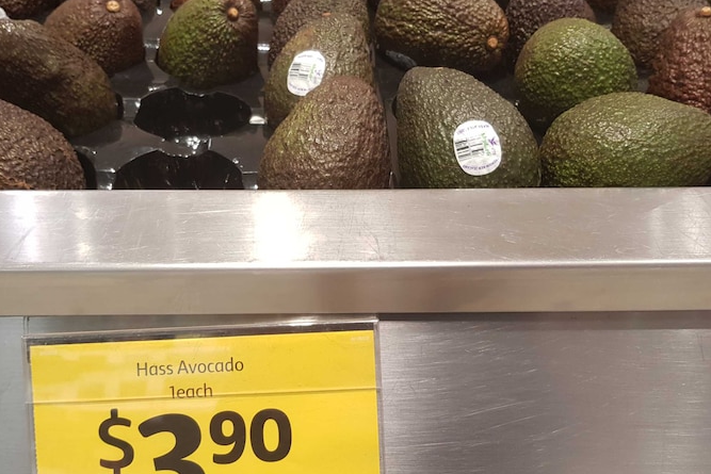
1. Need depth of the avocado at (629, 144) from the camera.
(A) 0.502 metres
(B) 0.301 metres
(A) 0.502 metres
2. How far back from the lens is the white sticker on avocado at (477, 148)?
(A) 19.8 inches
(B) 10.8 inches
(A) 19.8 inches
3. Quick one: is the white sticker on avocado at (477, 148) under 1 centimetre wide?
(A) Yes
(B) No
(B) No
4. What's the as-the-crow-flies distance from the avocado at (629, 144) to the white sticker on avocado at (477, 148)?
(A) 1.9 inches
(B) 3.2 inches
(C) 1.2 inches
(B) 3.2 inches
